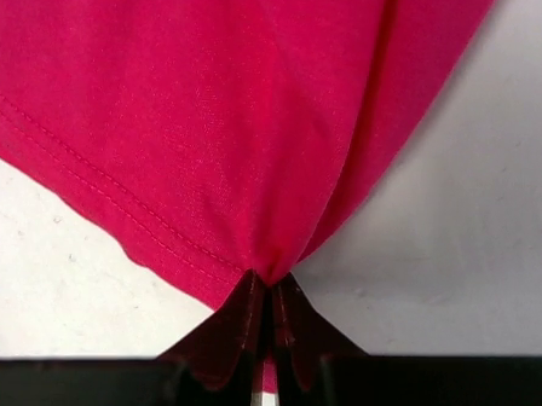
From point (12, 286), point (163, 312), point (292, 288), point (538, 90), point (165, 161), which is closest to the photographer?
point (538, 90)

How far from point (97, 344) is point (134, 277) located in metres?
0.054

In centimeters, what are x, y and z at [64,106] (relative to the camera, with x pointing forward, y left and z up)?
(15.5, 6.7, 3.1)

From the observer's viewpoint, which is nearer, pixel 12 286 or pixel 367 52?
pixel 367 52

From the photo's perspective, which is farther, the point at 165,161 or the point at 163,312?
the point at 163,312

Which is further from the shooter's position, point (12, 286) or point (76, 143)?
point (12, 286)

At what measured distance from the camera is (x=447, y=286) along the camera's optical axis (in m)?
0.127

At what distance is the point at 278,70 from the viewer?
0.384ft

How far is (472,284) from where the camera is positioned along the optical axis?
4.87 inches

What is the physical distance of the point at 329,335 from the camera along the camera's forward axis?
90 millimetres

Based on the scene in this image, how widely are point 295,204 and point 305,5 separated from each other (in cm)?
4.8

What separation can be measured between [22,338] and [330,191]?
0.637 ft

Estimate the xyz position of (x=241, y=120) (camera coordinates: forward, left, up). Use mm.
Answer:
(127, 8, 22)

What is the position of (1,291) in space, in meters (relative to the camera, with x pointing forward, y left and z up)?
(0.222, 0.127, -0.042)

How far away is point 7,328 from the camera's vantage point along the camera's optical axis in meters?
0.236

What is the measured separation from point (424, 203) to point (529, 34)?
4.4 cm

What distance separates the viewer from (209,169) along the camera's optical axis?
13.6 centimetres

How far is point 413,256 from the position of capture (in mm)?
127

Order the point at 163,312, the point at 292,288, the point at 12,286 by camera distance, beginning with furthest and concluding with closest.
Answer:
the point at 12,286 → the point at 163,312 → the point at 292,288

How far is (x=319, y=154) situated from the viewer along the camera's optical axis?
118mm

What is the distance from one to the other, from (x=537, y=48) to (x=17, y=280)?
0.215 meters

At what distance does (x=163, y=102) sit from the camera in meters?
0.136

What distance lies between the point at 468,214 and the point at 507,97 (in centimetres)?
2.9
